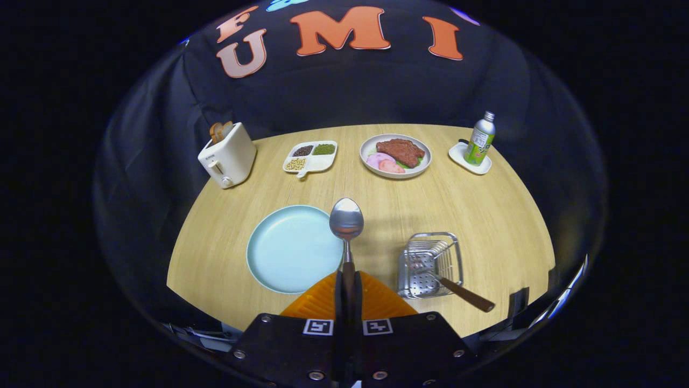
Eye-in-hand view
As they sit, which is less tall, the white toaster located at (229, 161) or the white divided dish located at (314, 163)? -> The white divided dish is less tall.
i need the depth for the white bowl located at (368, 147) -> 489 mm.
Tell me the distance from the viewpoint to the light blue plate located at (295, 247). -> Maybe 321 mm.
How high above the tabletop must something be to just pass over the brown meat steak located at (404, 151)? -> Its top is 42 mm up.
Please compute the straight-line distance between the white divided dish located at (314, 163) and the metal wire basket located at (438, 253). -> Roughly 397 mm in a straight line.
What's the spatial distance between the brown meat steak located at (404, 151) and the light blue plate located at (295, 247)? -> Estimated: 375 mm.
